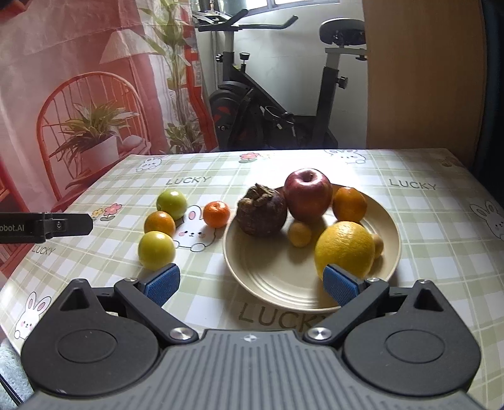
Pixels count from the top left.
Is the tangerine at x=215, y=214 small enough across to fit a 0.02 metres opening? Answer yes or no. no
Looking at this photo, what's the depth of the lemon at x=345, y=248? Approximately 186 millimetres.
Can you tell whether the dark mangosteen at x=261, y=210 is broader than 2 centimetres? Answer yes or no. yes
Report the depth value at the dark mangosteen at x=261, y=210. About 249 millimetres from the camera.
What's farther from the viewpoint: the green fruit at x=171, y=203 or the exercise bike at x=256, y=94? Farther: the exercise bike
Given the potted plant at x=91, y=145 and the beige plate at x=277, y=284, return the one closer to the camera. Looks like the beige plate.
